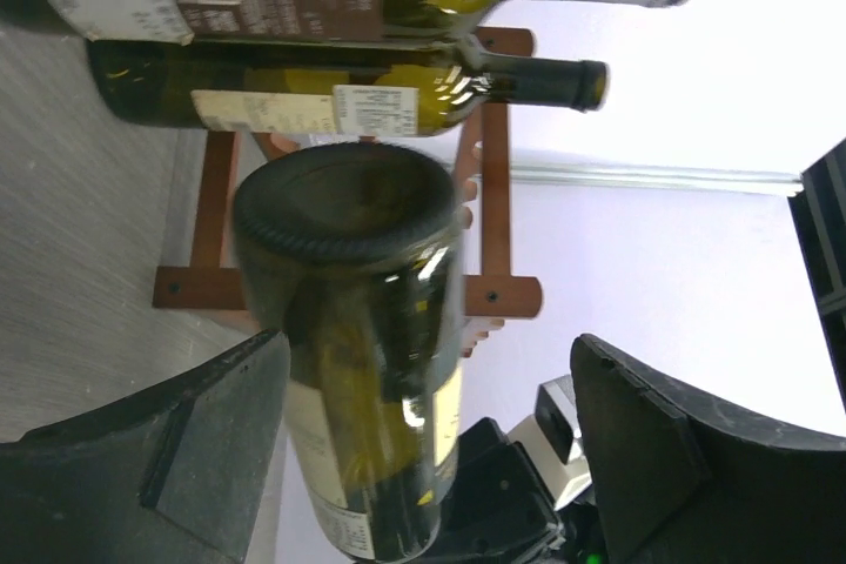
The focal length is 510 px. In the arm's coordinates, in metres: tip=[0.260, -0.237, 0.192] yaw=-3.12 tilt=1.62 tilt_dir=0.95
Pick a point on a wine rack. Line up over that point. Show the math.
Wine rack: pixel (200, 288)
Where the gripper would land: left of the image
Offset right in the image ≈ -0.212 m (measured parallel to the ground, though from here the point appears right of the landing spot)
Offset up in the image ≈ -0.027 m
Image right, in the arm's axes = (cos(yaw), sin(yaw)) = (cos(-3.12), sin(-3.12)) = (-1.000, -0.022)
Image up, in the arm's axes = (-sin(yaw), cos(yaw)) = (0.022, -1.000)
Move = offset right × image right + offset up × image up = -0.212 × (-1.000, -0.022) + (-0.027) × (0.022, -1.000) = (0.211, 0.032) m
Target = tip + move = (0.260, -0.237) + (0.211, 0.032) = (0.471, -0.205) m
Distance to move = √(0.211² + 0.032²) = 0.213 m
Lined up already (within 0.02 m)? 0.213 ≥ 0.02, so no
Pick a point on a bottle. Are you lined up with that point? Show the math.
Bottle: pixel (286, 88)
Where the gripper would land: left of the image
Offset right in the image ≈ -0.129 m (measured parallel to the ground, though from here the point appears right of the landing spot)
Offset up in the image ≈ -0.134 m
Image right, in the arm's axes = (cos(yaw), sin(yaw)) = (cos(-3.12), sin(-3.12)) = (-1.000, -0.022)
Image up, in the arm's axes = (-sin(yaw), cos(yaw)) = (0.022, -1.000)
Move = offset right × image right + offset up × image up = -0.129 × (-1.000, -0.022) + (-0.134) × (0.022, -1.000) = (0.126, 0.137) m
Target = tip + move = (0.260, -0.237) + (0.126, 0.137) = (0.386, -0.100) m
Distance to move = √(0.126² + 0.137²) = 0.186 m
Lined up (within 0.02 m)? 0.186 ≥ 0.02, so no
